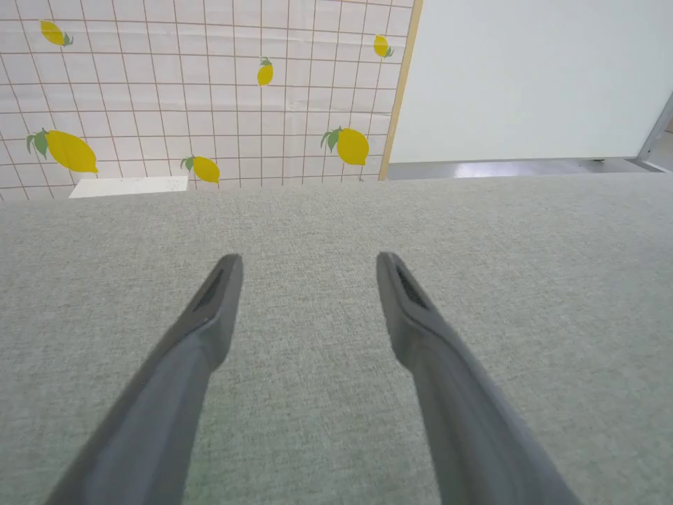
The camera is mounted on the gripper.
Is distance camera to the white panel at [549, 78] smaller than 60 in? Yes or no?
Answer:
Yes.
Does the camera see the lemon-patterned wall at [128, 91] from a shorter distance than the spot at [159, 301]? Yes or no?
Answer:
No.
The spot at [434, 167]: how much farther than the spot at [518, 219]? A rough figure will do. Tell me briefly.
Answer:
By about 34 in.
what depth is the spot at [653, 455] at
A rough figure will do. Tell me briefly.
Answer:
5 in from the camera.
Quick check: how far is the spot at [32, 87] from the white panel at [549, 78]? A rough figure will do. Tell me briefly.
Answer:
I'd say 52 in.
